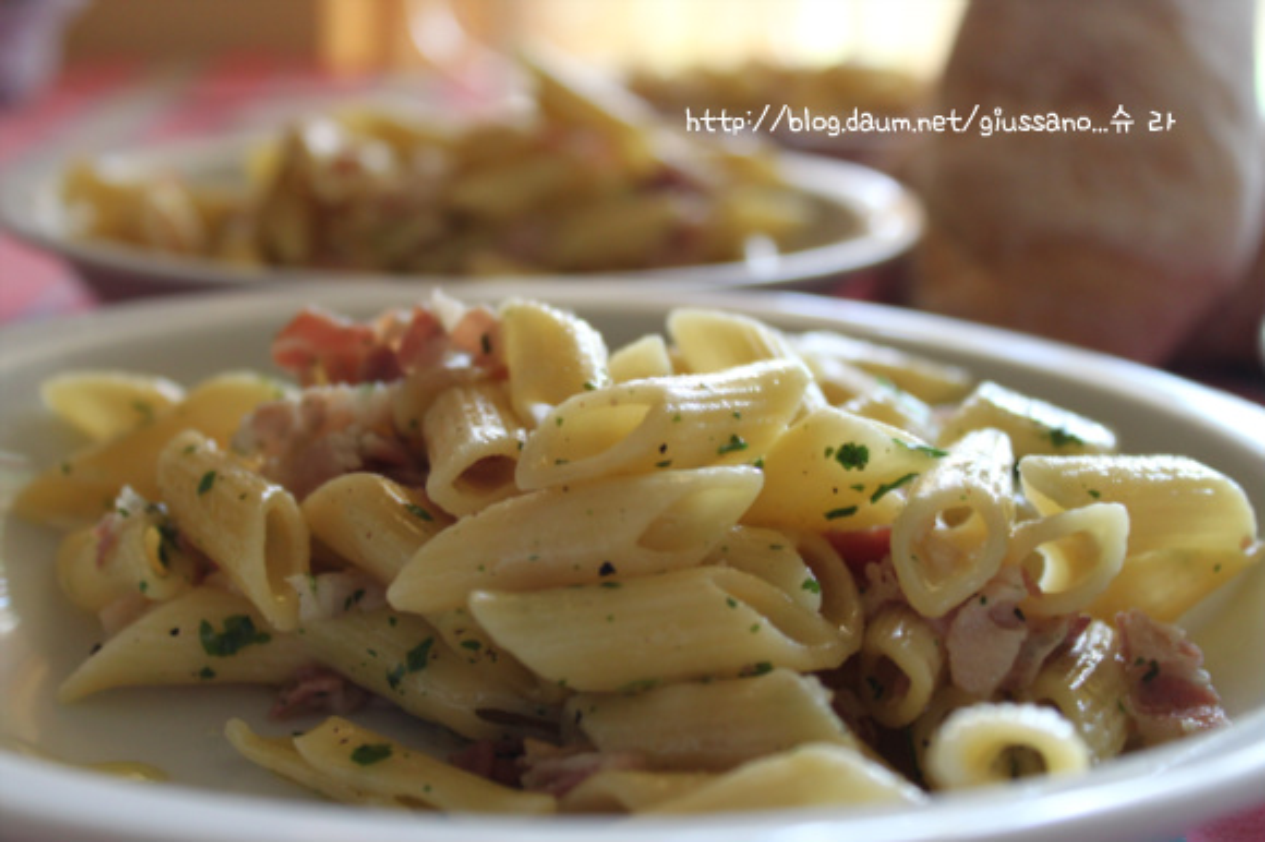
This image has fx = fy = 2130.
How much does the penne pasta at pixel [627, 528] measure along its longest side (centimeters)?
16.3 centimeters.
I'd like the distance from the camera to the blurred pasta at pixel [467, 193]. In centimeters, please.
52.5 centimeters.
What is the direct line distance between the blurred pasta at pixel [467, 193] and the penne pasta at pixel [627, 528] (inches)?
10.2 inches.
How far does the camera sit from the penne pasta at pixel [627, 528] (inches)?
11.0 inches.
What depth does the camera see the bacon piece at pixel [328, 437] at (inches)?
12.5 inches.
